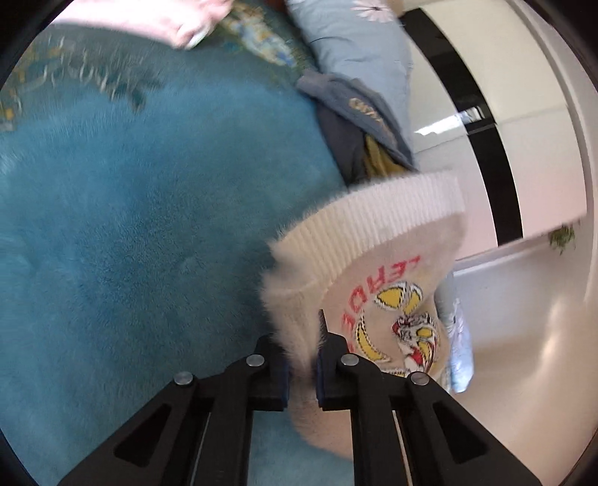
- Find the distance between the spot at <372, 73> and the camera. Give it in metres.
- Around 0.475 m.
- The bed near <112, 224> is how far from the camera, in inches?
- Around 3.6 in.
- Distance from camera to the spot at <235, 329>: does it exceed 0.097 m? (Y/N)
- Y.
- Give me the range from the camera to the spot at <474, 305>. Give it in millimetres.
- Around 2359 mm.
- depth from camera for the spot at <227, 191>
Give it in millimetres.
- Around 161 mm.
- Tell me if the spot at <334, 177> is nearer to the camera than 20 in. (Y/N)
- Y.
